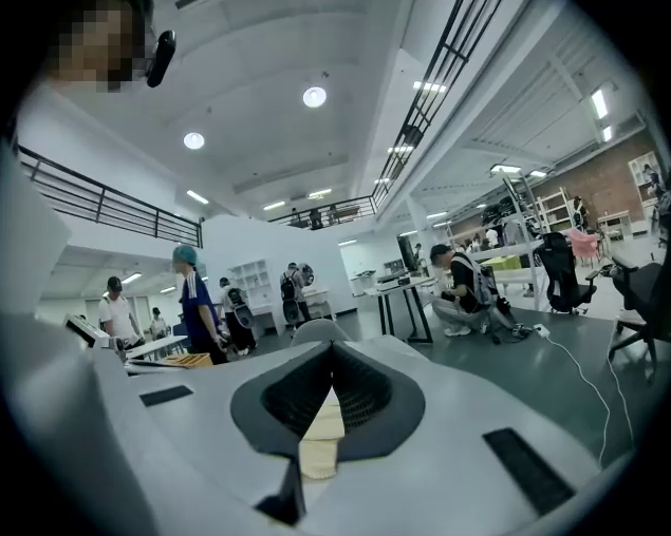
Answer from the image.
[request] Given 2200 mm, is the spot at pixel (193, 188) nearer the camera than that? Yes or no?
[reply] no
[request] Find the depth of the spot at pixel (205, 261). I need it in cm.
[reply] ~395.5 cm
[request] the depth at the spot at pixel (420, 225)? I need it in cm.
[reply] ~313.9 cm
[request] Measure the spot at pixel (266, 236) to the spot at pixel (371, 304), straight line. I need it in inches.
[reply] ~134.4 in
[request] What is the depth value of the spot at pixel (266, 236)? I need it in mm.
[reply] ~4008 mm
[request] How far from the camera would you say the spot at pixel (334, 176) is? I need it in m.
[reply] ~7.259 m
